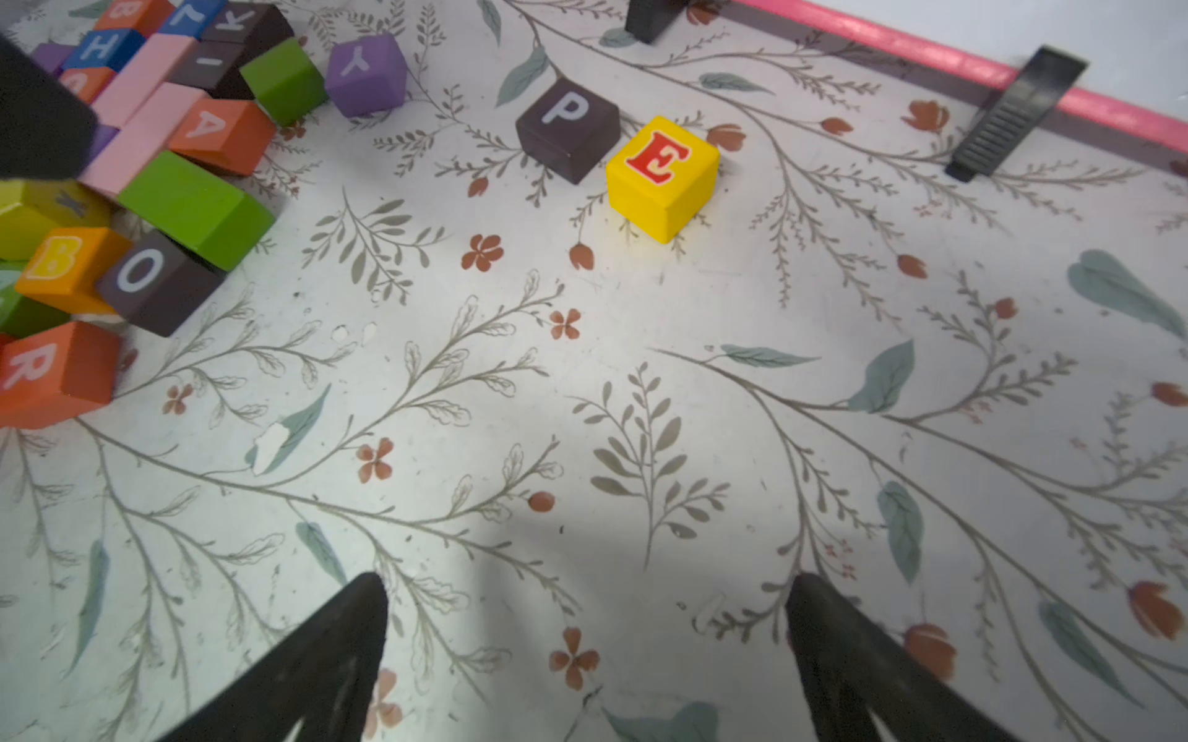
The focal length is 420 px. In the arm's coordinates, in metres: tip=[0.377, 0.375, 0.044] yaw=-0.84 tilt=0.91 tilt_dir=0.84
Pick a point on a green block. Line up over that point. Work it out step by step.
Green block: pixel (183, 199)
Spot straight below the gripper: (602, 597)
Gap right in the picture: about -0.171 m
Gap up in the picture: about 0.136 m
Picture right, in the arm's axes = (cos(yaw), sin(yaw)) = (cos(-0.84), sin(-0.84)) = (0.667, -0.745)
Picture up, in the arm's axes = (-sin(yaw), cos(yaw)) = (0.745, 0.667)
Move = gap right * picture right + gap up * picture up = -0.171 * (0.667, -0.745) + 0.136 * (0.745, 0.667) = (-0.013, 0.218) m
Goal = tip + move = (0.377, 0.375) + (-0.013, 0.218) = (0.364, 0.593) m
Length of the move = sqrt((-0.013)^2 + 0.218^2) = 0.218 m
Already lined up (within 0.02 m)? 0.218 >= 0.02, so no
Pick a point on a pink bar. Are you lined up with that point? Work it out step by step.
Pink bar: pixel (938, 57)
Spot straight below the gripper: (602, 597)
Gap right in the picture: about 0.118 m
Gap up in the picture: about 0.153 m
Picture right, in the arm's axes = (cos(yaw), sin(yaw)) = (cos(-0.84), sin(-0.84)) = (0.667, -0.745)
Picture up, in the arm's axes = (-sin(yaw), cos(yaw)) = (0.745, 0.667)
Move = gap right * picture right + gap up * picture up = 0.118 * (0.667, -0.745) + 0.153 * (0.745, 0.667) = (0.193, 0.014) m
Goal = tip + move = (0.377, 0.375) + (0.193, 0.014) = (0.570, 0.389) m
Length of the move = sqrt(0.193^2 + 0.014^2) = 0.194 m
Lined up (within 0.02 m)? 0.194 >= 0.02, so no
